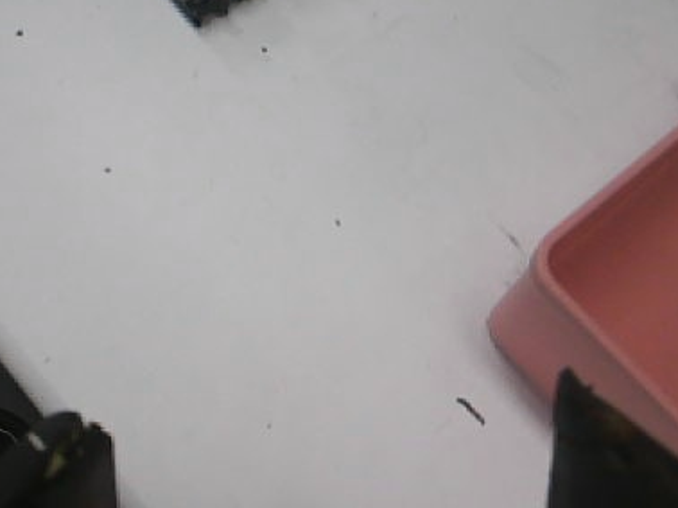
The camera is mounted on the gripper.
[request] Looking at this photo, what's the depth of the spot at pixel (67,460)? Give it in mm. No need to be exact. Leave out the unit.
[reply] 96
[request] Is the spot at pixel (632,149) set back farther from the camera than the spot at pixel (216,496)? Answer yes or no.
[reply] yes
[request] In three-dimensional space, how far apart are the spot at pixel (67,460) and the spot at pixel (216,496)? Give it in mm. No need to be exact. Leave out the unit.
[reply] 274
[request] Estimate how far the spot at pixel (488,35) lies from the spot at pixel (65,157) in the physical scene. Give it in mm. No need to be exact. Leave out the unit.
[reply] 212
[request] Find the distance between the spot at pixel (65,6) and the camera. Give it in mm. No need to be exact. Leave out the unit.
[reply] 413
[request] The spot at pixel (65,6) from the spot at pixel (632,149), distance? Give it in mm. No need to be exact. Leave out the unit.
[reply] 278
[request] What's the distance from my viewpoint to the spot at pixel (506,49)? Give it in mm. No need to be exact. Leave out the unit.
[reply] 436
